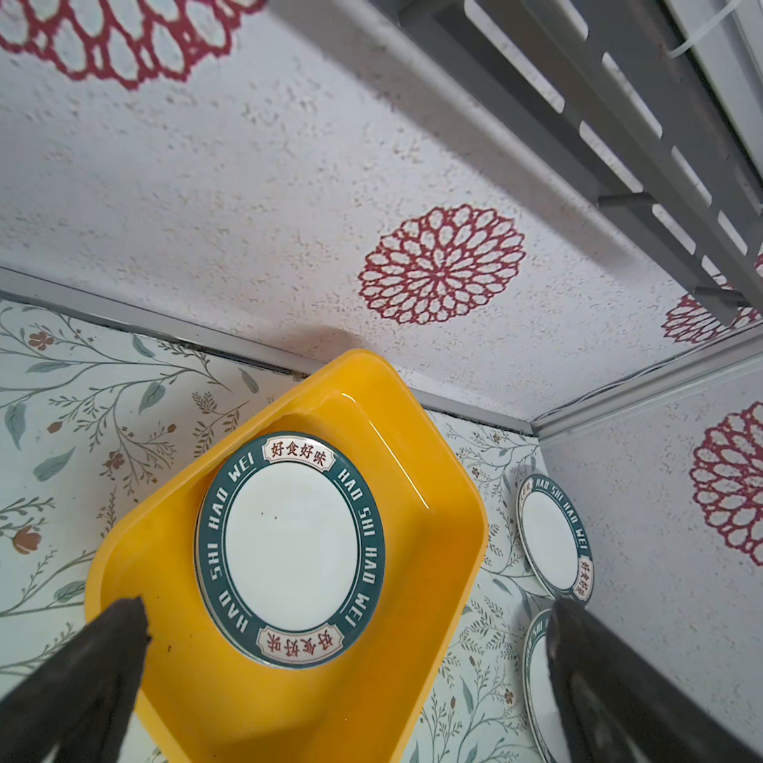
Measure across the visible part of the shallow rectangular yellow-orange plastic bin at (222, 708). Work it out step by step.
Physical span ≈ 36.2 cm
Opposite edges: (142, 719), (471, 483)
Apparent span = √((471 − 142)² + (719 − 483)²) = 405 px
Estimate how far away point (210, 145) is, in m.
0.31
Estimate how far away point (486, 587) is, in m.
0.54
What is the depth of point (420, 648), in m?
0.38
